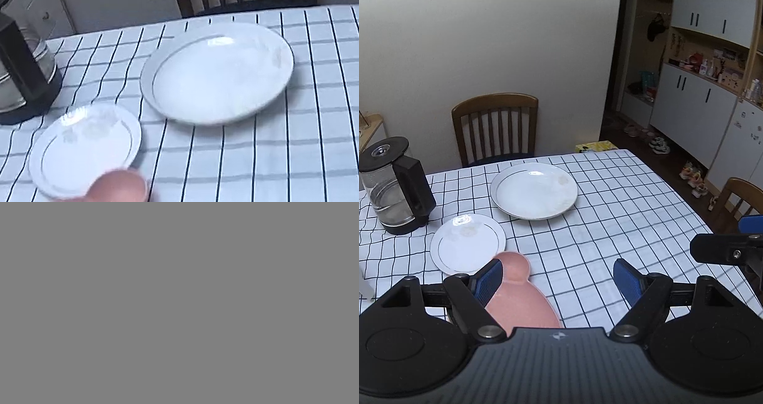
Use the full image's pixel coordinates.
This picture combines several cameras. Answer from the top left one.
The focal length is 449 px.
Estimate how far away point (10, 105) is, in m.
0.605
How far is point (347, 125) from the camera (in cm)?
50.9
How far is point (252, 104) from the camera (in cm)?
55.2
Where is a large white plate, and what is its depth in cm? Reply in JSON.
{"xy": [219, 73], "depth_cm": 61.6}
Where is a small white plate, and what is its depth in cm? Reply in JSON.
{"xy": [84, 148], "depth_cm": 56.0}
